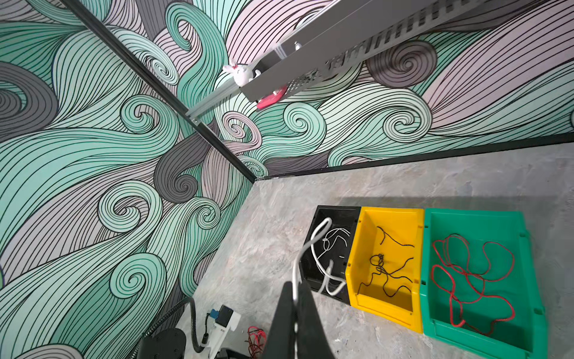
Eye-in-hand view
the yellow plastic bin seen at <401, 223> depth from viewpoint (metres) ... 0.418
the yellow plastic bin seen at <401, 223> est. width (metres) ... 0.122
